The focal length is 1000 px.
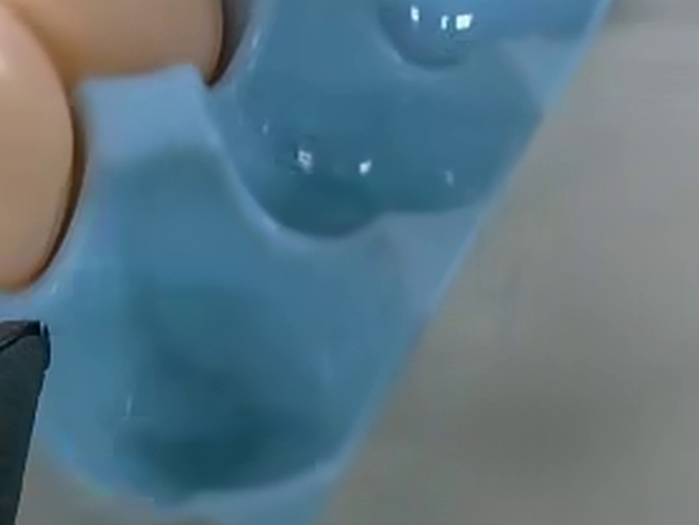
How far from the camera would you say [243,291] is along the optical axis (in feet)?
0.452

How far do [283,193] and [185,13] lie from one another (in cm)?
3.3

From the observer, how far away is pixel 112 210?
0.133 meters

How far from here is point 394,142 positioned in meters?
0.170

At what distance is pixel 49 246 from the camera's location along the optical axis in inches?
5.24

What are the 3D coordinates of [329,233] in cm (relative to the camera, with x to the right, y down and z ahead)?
(-0.3, -0.5, 16.9)

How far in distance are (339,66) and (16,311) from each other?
0.226ft

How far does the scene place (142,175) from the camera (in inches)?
5.27

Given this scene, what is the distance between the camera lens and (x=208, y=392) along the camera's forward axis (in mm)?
140

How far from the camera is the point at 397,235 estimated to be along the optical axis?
5.22 inches

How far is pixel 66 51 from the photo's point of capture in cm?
14.2

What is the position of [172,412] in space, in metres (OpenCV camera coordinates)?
(-0.025, 0.021, 0.139)

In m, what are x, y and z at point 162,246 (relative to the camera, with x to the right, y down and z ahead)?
(-0.026, -0.002, 0.137)

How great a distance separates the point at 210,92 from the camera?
0.153m
